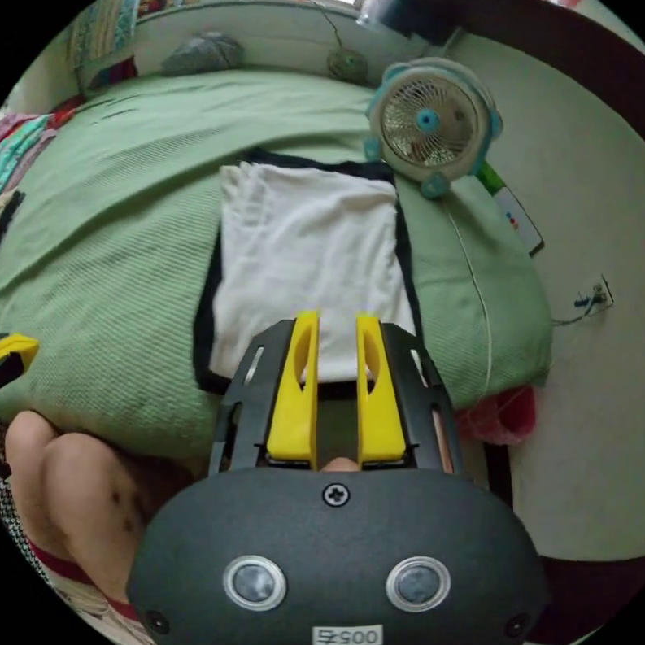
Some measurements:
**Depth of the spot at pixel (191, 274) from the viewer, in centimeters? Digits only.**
23.8

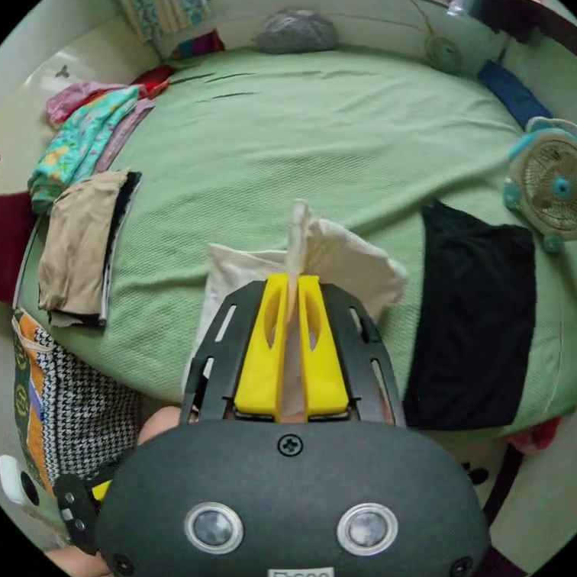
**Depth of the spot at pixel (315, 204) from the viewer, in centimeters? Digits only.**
35.1

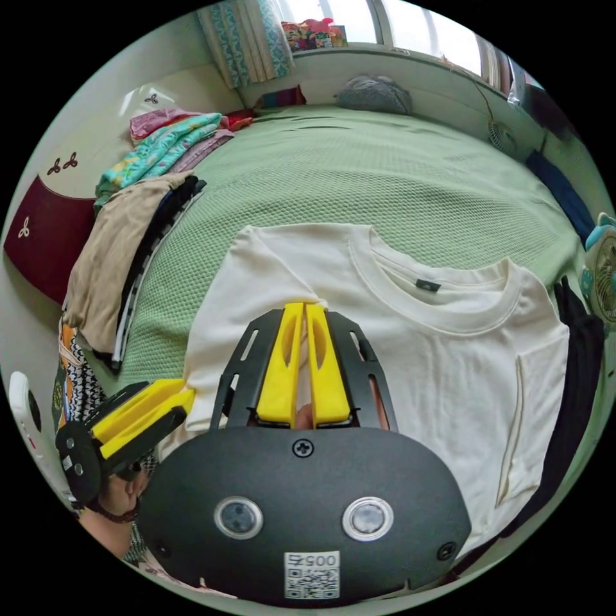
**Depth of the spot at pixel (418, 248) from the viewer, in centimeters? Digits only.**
16.2

